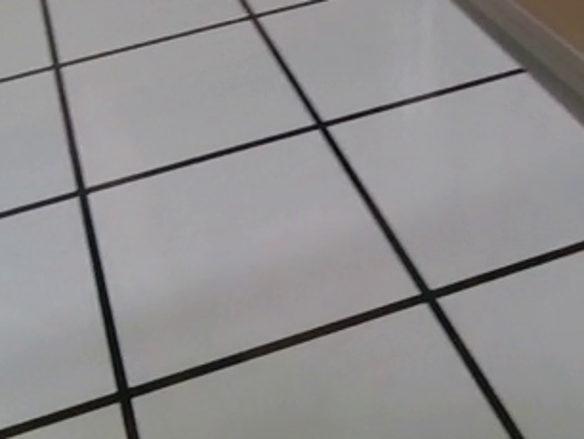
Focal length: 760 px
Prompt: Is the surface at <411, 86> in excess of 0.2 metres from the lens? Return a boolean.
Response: True

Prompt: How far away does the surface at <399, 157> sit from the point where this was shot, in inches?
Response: 11.7 inches

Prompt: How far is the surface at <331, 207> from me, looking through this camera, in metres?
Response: 0.279 metres

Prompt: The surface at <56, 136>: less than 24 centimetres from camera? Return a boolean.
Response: False

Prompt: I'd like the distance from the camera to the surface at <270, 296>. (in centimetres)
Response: 25.0 centimetres

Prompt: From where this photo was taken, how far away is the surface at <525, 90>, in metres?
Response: 0.323 metres

